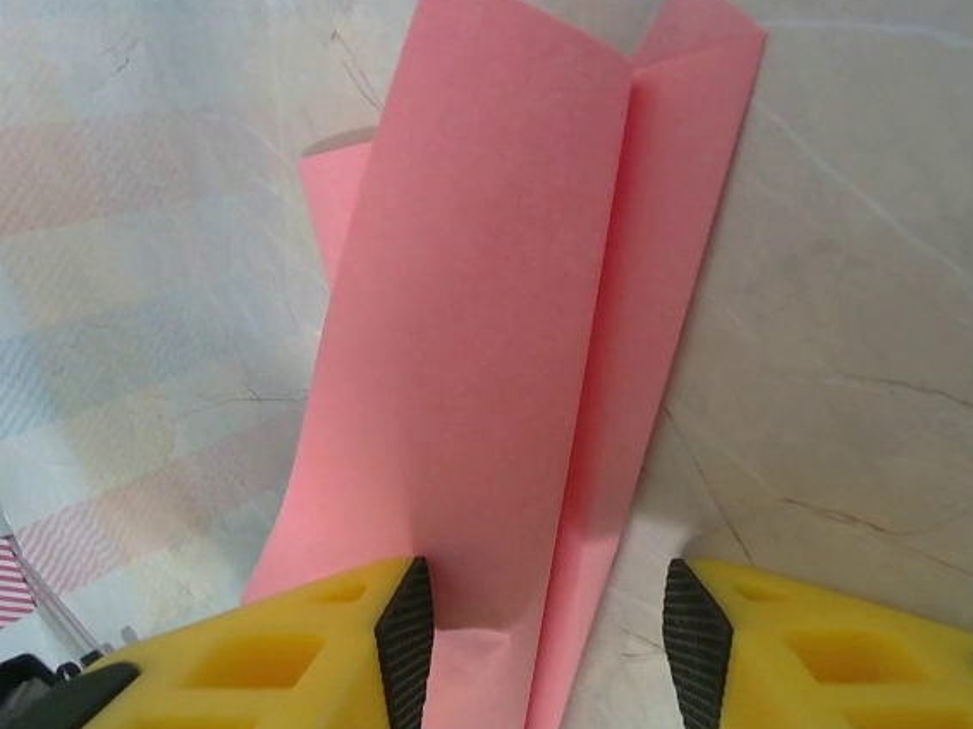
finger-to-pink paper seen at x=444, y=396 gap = 0.031m
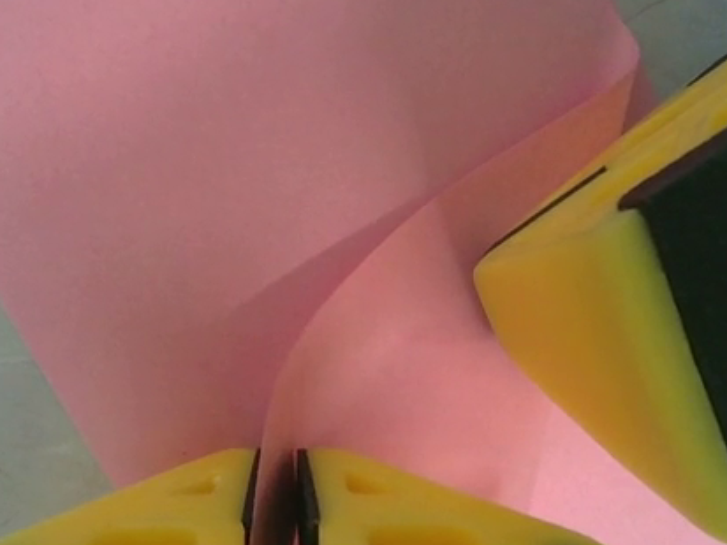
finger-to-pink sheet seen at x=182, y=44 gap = 0.059m
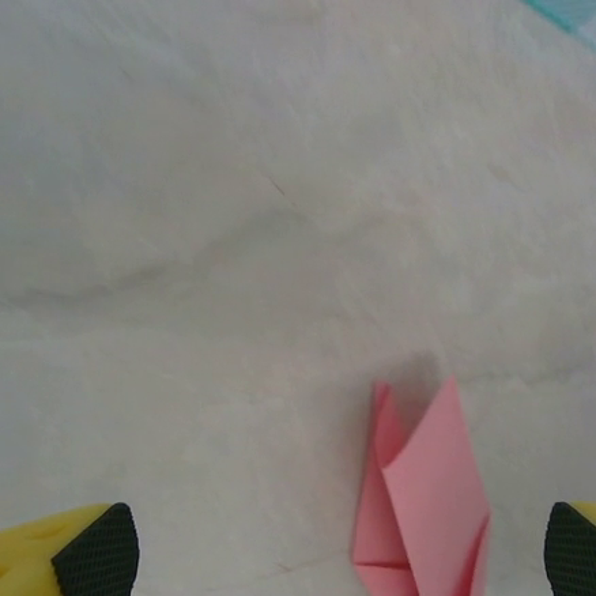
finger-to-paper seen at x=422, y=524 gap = 0.196m
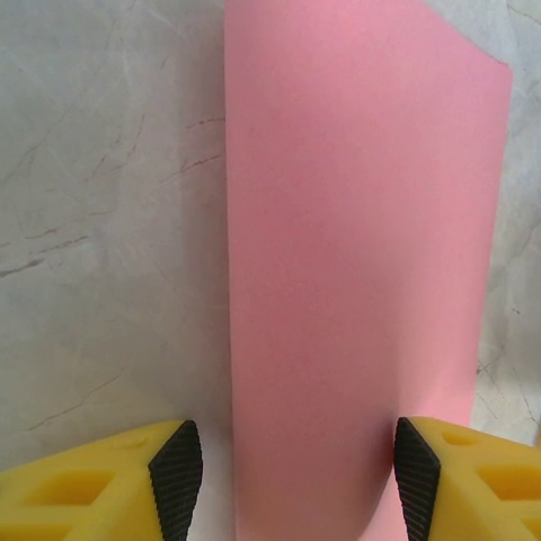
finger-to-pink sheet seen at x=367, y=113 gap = 0.070m
